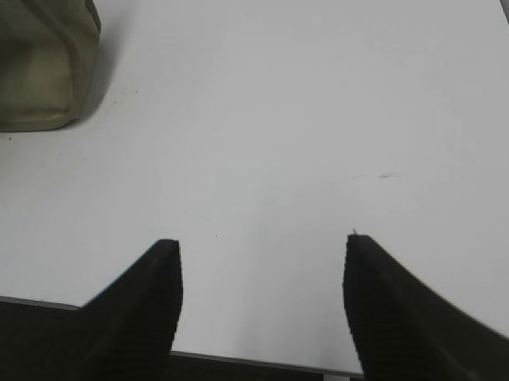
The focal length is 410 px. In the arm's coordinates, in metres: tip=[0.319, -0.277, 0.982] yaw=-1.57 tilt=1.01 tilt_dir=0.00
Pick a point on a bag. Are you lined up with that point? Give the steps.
Bag: pixel (46, 58)
Spot straight below the gripper: (259, 378)
Offset right in the image ≈ -0.192 m
Offset up in the image ≈ 0.258 m
Image right, in the arm's axes = (cos(yaw), sin(yaw)) = (cos(-1.57), sin(-1.57)) = (0.001, -1.000)
Image up, in the arm's axes = (-sin(yaw), cos(yaw)) = (1.000, 0.001)
Move = offset right × image right + offset up × image up = -0.192 × (0.001, -1.000) + 0.258 × (1.000, 0.001) = (0.258, 0.192) m
Goal = tip + move = (0.319, -0.277) + (0.258, 0.192) = (0.577, -0.085) m
Length of the move = √(0.258² + 0.192²) = 0.322 m
Lined up (within 0.02 m)? 0.322 ≥ 0.02, so no
